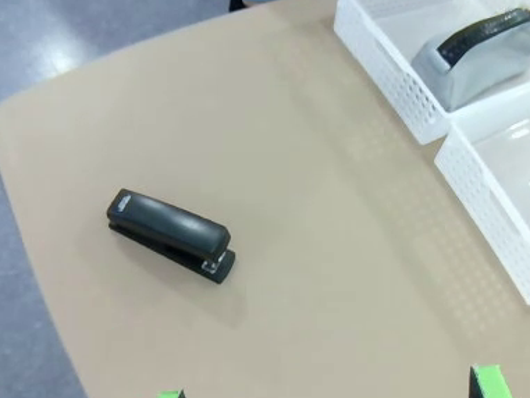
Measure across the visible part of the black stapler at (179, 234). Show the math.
Actual span ~ 12.1 cm
Endpoints: (113, 201), (234, 261)
Span in the image = sqrt((234 - 113)**2 + (261 - 201)**2) = 135 px
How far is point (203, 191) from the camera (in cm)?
48.5
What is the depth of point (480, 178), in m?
0.476
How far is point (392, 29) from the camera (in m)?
0.610
